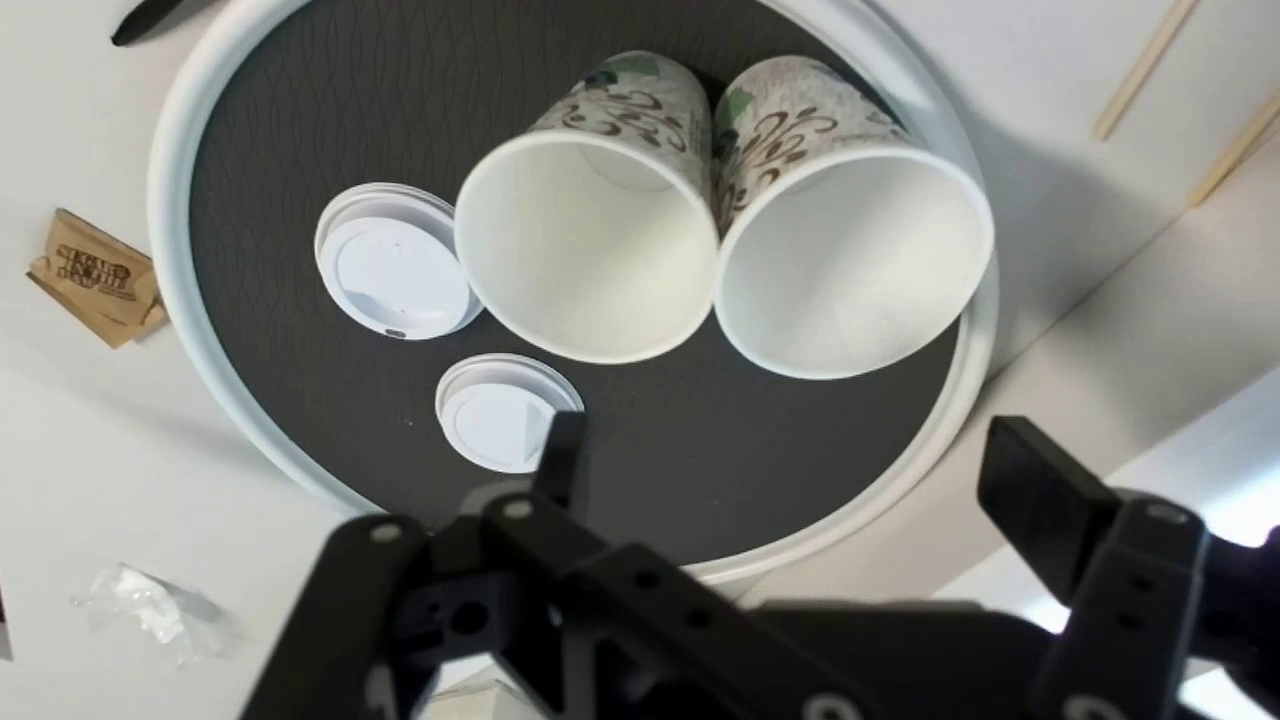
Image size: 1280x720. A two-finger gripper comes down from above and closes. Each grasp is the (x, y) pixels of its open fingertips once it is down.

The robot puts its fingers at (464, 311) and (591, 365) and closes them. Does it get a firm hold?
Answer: No

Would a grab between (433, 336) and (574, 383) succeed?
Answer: No

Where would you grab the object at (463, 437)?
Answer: [[422, 380], [556, 424]]

